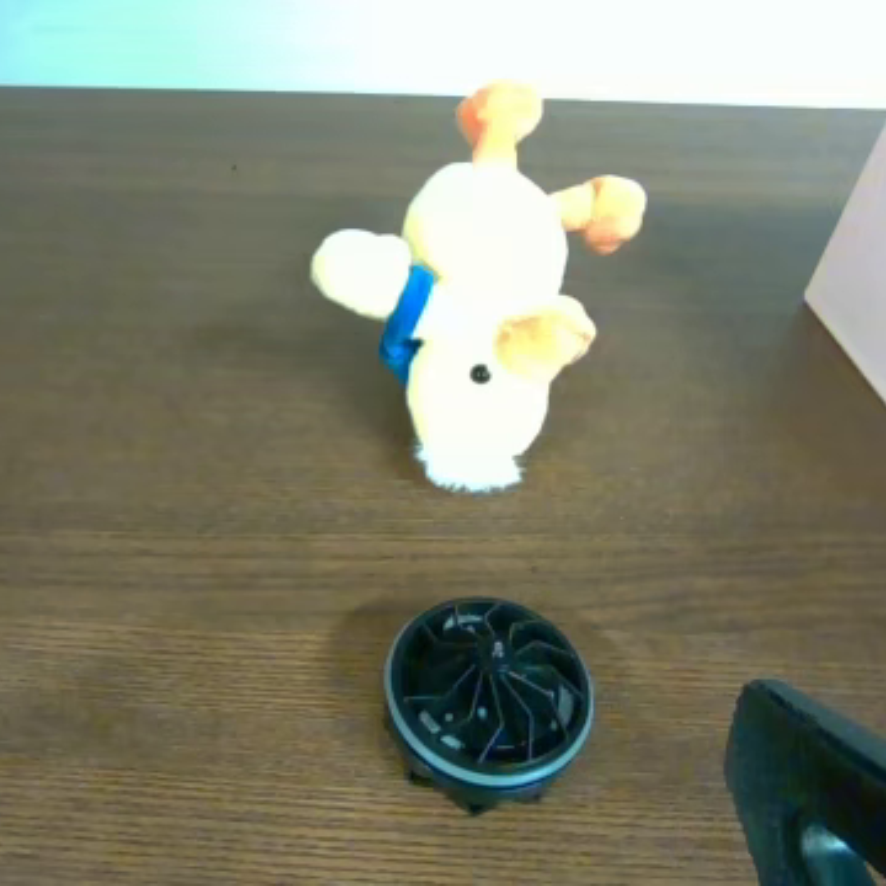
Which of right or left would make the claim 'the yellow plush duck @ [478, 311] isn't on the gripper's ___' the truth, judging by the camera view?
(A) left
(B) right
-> (A)
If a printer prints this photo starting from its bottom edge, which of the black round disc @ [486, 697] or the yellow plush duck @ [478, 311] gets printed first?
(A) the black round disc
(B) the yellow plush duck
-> (A)
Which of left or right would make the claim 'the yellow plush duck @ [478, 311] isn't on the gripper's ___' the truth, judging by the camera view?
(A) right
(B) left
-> (B)
